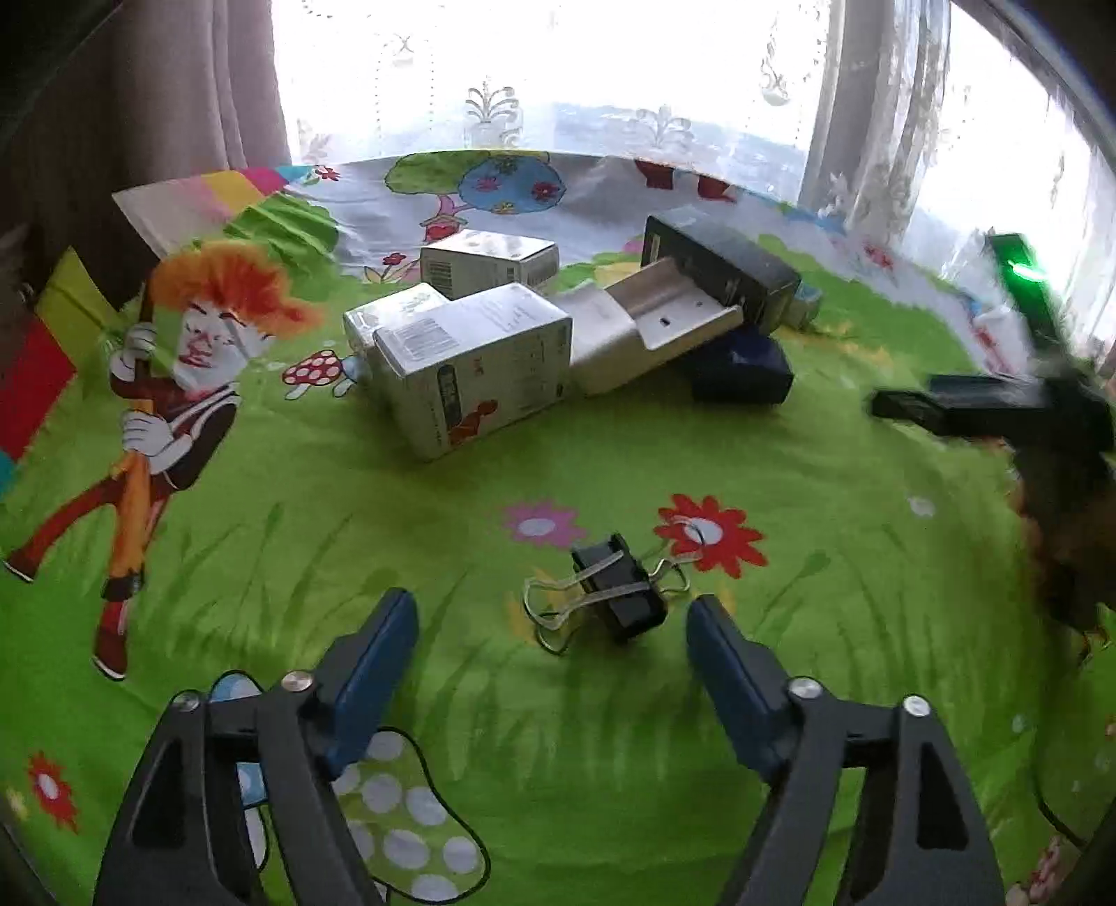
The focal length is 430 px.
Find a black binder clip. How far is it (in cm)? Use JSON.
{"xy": [626, 596], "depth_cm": 11.1}
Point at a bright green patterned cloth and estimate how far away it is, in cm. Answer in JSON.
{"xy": [586, 775], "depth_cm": 9.3}
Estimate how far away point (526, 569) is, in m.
0.133
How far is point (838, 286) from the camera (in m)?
0.291
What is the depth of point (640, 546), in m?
0.140
